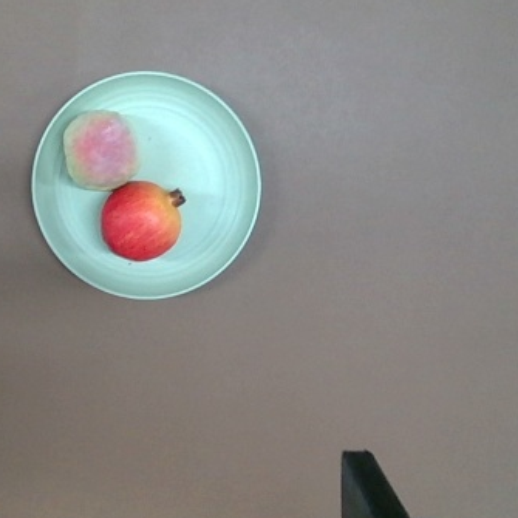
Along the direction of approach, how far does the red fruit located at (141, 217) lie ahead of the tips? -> The approach-axis offset between the TCP and the red fruit located at (141, 217) is 406 millimeters.
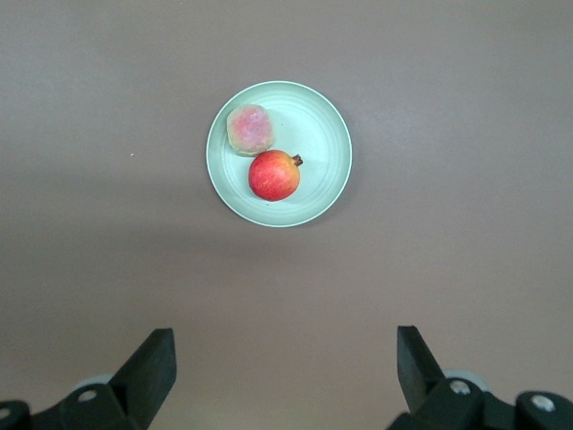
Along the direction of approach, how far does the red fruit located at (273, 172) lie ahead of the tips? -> The approach-axis offset between the TCP and the red fruit located at (273, 172) is 397 millimeters.
